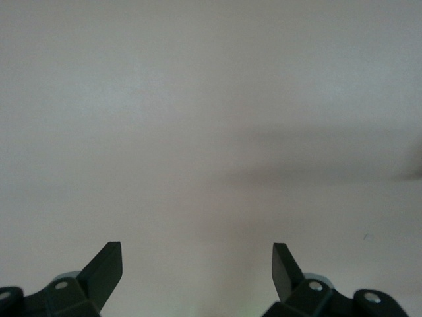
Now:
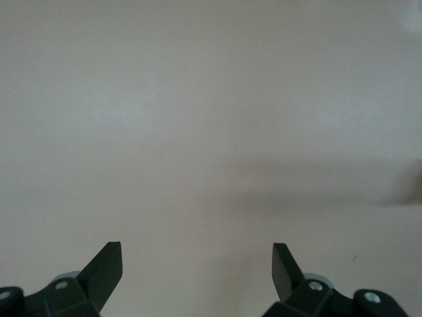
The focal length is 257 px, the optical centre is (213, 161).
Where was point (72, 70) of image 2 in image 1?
[48, 59]
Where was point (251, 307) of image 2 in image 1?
[260, 292]
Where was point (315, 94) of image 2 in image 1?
[317, 64]
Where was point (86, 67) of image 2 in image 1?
[62, 54]
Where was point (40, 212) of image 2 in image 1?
[35, 213]
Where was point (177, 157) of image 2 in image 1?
[171, 145]
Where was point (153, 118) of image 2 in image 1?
[142, 105]
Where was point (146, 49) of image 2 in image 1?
[126, 28]
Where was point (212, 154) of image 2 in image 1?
[209, 139]
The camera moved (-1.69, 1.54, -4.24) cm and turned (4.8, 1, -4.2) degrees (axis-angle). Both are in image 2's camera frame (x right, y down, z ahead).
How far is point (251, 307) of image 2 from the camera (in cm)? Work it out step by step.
In image 1: (260, 292)
Lens distortion: small
Corrected for the turn = (260, 292) rotated by (-4.8, -1, 4.2) degrees = (247, 323)
Shift in y = 323 - 307 = 16 px
Pixels from centre = 323 - 161 = 162 px
Depth = (focal length * move down - pixels from centre * move ahead) / shift = (257 * 1.54 - 162 * (-4.24)) / 16 = (395.78 - (-686.88)) / 16 = 1082.66 / 16 = 67.7 cm
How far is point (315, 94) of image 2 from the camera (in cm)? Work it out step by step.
In image 1: (317, 64)
Lens distortion: small
Corrected for the turn = (317, 64) rotated by (-4.8, -1, 4.2) degrees = (315, 96)
Shift in y = 96 - 94 = 2 px, too small to triangulate
Estimated depth: about 62.3 cm
